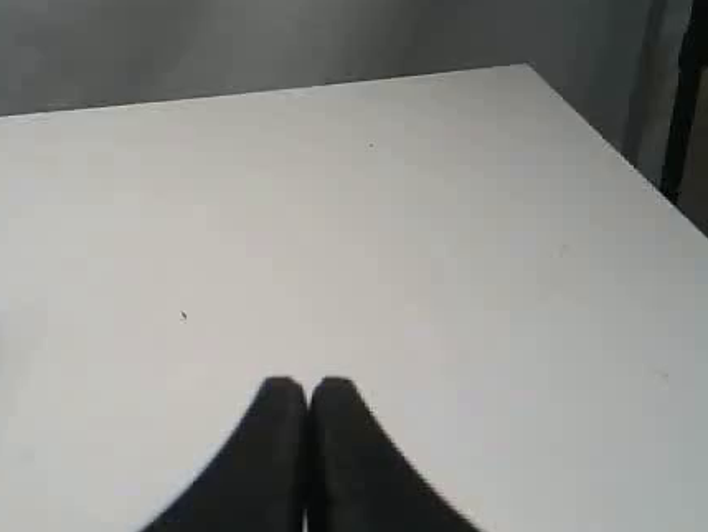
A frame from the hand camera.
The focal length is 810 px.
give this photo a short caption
gripper over an empty white table

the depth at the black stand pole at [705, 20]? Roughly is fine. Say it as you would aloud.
Ninety centimetres.

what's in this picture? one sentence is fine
a black gripper with its two fingers together points over a mostly bare white tabletop with a few tiny dark marks, with a grey background behind it and a black pole at the upper right.

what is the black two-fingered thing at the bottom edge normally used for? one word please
gripping

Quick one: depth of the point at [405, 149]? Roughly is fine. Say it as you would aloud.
Fifty-seven centimetres.

